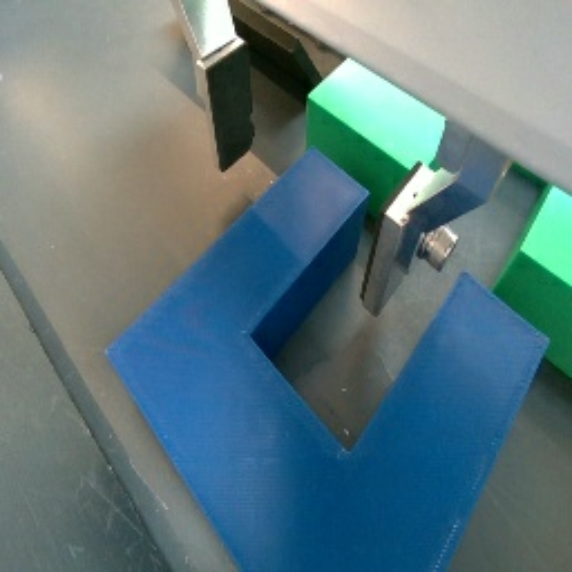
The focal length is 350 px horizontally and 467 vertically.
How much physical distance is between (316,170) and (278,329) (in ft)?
0.167

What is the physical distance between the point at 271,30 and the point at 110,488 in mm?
167

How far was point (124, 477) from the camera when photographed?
4.80 inches

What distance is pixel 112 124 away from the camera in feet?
0.665

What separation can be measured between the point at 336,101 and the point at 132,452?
139 millimetres

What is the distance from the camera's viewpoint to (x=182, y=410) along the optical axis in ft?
0.330

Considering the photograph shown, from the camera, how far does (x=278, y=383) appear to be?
10.4cm

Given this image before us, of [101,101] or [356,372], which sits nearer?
[356,372]

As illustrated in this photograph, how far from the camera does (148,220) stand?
0.561 feet

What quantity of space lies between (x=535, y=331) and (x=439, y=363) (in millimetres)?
34

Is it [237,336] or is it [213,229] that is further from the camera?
[213,229]

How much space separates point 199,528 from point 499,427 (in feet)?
0.312

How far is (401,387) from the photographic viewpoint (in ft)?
0.337

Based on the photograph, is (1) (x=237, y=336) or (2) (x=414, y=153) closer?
(1) (x=237, y=336)

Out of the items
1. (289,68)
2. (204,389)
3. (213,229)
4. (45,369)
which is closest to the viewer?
(204,389)

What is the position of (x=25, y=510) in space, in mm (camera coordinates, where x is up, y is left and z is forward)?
(-46, 69, 94)

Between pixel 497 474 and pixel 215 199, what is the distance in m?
0.147

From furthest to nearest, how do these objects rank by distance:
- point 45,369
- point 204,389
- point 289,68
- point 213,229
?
point 289,68 → point 213,229 → point 45,369 → point 204,389

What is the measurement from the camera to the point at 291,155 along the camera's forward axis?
18.9 cm

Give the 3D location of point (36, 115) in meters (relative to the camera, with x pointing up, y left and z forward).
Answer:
(0.077, 0.146, 0.208)

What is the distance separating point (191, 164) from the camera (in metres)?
0.187

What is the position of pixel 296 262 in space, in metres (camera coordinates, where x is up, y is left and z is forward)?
(0.006, -0.006, 0.122)

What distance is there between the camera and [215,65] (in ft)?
0.476
